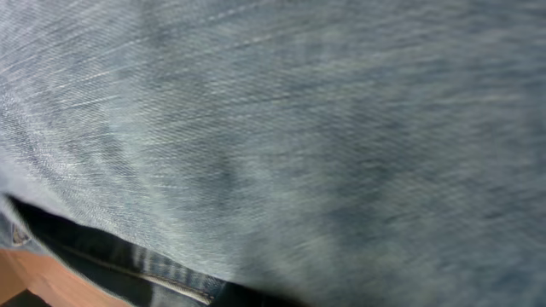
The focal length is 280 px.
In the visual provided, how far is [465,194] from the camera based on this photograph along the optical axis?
0.194 ft

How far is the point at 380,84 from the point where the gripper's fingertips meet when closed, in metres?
0.066

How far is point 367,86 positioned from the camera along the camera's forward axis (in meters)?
0.057

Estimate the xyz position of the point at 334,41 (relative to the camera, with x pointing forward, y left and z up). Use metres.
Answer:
(0.057, -0.013, 0.023)

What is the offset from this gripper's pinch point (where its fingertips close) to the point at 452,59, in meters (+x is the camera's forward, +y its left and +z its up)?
(-0.044, -0.034, 0.052)

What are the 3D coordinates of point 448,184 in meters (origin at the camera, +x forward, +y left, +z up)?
(0.060, -0.039, -0.007)

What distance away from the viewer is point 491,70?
0.162 ft

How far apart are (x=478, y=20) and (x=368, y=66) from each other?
0.019 meters

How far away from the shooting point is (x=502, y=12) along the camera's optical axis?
0.150 ft

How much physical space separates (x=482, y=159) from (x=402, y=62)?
25 millimetres

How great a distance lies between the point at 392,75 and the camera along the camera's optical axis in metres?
0.055

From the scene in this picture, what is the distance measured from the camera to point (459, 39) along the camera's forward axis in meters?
0.049

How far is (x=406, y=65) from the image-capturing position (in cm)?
5.4

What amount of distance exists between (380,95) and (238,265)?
68mm

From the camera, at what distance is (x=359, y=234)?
2.76 inches

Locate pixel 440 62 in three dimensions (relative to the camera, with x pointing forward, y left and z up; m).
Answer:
(0.052, -0.032, 0.017)

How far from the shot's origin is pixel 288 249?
0.258 feet

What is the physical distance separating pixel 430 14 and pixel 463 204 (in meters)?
0.040
